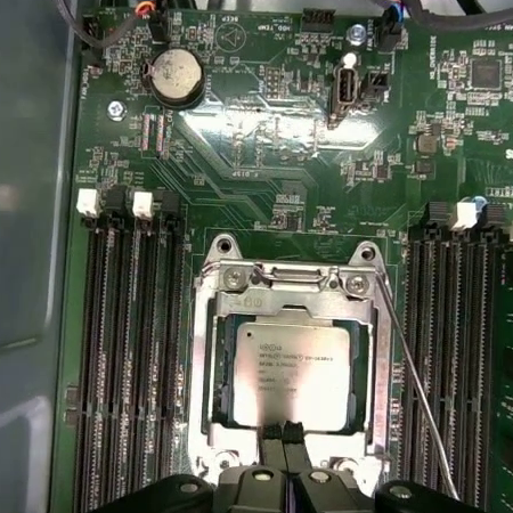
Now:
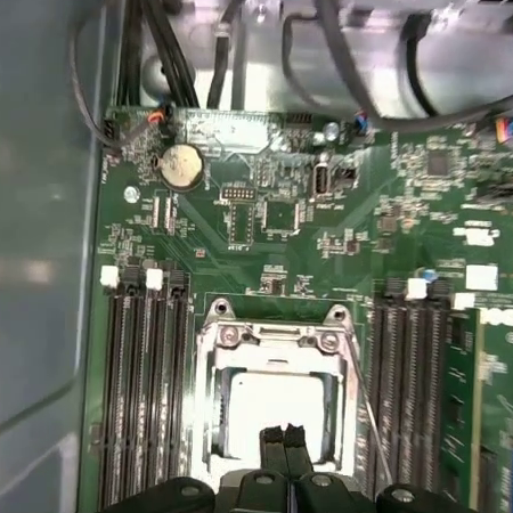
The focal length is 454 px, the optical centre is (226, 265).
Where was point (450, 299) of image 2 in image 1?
[505, 229]
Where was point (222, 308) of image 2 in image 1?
[226, 246]
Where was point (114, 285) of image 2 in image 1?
[94, 213]
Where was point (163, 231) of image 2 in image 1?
[155, 155]
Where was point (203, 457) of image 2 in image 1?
[202, 428]
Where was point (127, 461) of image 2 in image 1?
[110, 432]
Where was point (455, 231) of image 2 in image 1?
[507, 154]
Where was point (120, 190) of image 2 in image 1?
[103, 107]
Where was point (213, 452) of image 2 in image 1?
[215, 420]
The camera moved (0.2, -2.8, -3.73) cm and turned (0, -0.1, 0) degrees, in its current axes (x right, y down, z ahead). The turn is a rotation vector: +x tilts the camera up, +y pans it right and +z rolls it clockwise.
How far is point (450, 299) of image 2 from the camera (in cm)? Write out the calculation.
Match in image 1: (505, 229)
Lens distortion: small
With the camera's turn undone = (505, 229) rotated by (0, 0.1, 0) degrees = (506, 229)
Shift in y = 229 − 299 = -70 px
Pixels from centre = 229 − 265 = -36 px
Depth = (focal length × move down − pixels from centre × move ahead) / shift = (454 × (-2.8) − (-36) × (-3.73)) / (-70) = (-1271.2 − 134.28) / (-70) = -1405.48 / (-70) = 20.1 cm
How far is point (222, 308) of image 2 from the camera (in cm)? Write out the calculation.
Match in image 1: (226, 246)
Lens distortion: small
With the camera's turn undone = (226, 246) rotated by (0, 0.1, 0) degrees = (227, 246)
Shift in y = 246 − 308 = -62 px
Pixels from centre = 246 − 265 = -19 px
Depth = (focal length × move down − pixels from centre × move ahead) / shift = (454 × (-2.8) − (-19) × (-3.73)) / (-62) = (-1271.2 − 70.87) / (-62) = -1342.07 / (-62) = 21.6 cm
